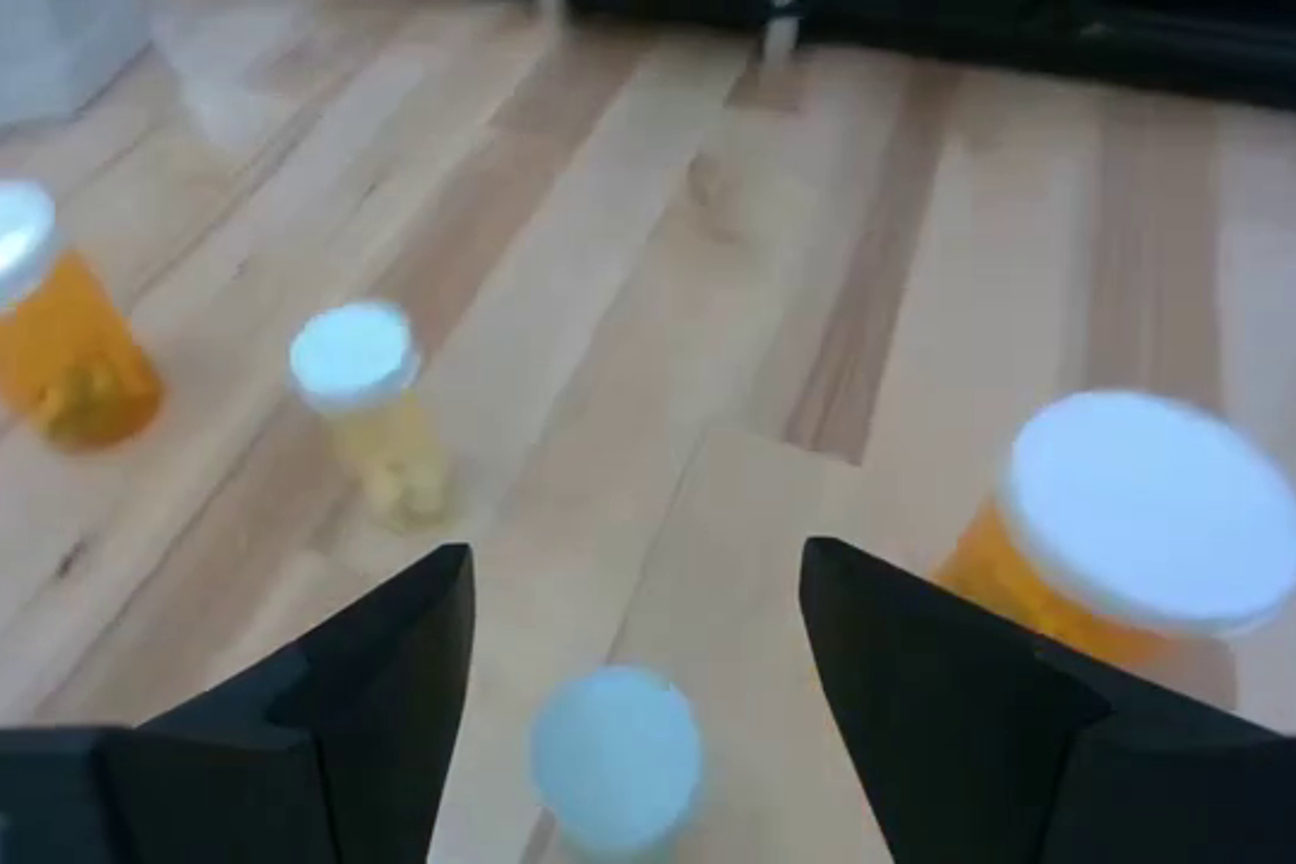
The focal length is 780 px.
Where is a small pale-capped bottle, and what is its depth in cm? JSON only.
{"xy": [615, 762], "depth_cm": 11.8}
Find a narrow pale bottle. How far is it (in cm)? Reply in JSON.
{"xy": [368, 416], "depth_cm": 17.1}
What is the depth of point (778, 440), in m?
0.223
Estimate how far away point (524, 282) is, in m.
0.267
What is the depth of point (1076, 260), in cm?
25.7
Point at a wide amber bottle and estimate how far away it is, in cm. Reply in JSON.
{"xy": [1136, 534], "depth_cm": 12.7}
